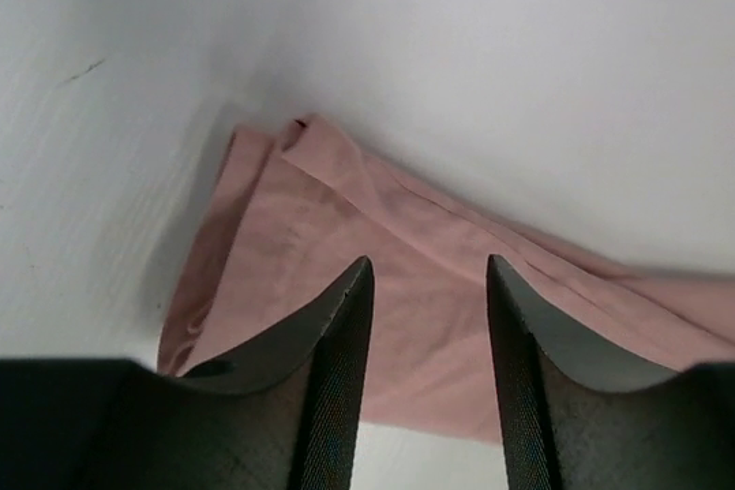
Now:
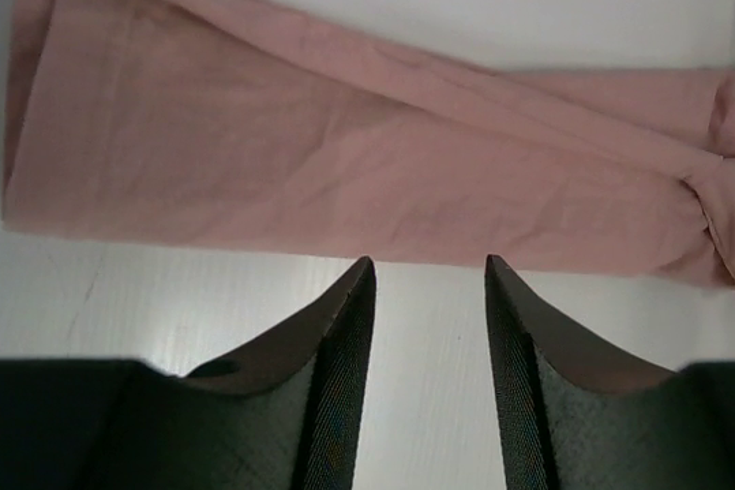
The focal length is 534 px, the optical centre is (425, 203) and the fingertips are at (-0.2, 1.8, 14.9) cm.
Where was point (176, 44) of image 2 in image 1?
[348, 229]
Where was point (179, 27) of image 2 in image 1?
[356, 214]
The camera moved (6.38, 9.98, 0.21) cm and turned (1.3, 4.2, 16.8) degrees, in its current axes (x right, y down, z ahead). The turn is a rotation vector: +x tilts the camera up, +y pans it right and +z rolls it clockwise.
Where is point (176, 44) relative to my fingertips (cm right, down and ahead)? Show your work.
Same point in image 1: (348, 229)
Lens distortion: small
Without the rotation = (348, 229) rotated by (-1.3, -4.2, -16.8) degrees = (321, 269)
Parallax in y = 269 - 44 = 225 px
Pixels from centre = 269 - 203 = 66 px
Depth = (focal length × move down - pixels from centre × move ahead) / parallax = (534 × 9.98 - 66 × 0.21) / 225 = (5329.32 - 13.86) / 225 = 5315.46 / 225 = 23.6 cm
Right of the camera = (x - centre x) × depth / focal length = (176 - 425) × 23.6 / 534 = -11.0 cm
Down from the camera = (y - centre y) × depth / focal length = (44 - 203) × 23.6 / 534 = -7.0 cm
Offset = (right, down, depth) - fingertips = (-11.0, -7.0, 23.6) - (-0.2, 1.8, 14.9) = (-10.8, -8.8, 8.7) cm
Would the fingertips close on that exact spot? no
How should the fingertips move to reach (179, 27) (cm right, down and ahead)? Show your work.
Same point in image 1: (356, 214)
Lens distortion: small
Without the rotation = (356, 214) rotated by (-1.3, -4.2, -16.8) degrees = (324, 252)
Parallax in y = 252 - 27 = 225 px
Pixels from centre = 252 - 203 = 49 px
Depth = (focal length × move down - pixels from centre × move ahead) / parallax = (534 × 9.98 - 49 × 0.21) / 225 = (5329.32 - 10.29) / 225 = 5319.03 / 225 = 23.6 cm
Right of the camera = (x - centre x) × depth / focal length = (179 - 425) × 23.6 / 534 = -10.9 cm
Down from the camera = (y - centre y) × depth / focal length = (27 - 203) × 23.6 / 534 = -7.8 cm
Offset = (right, down, depth) - fingertips = (-10.9, -7.8, 23.6) - (-0.2, 1.8, 14.9) = (-10.7, -9.6, 8.7) cm
Would the fingertips close on that exact spot? no
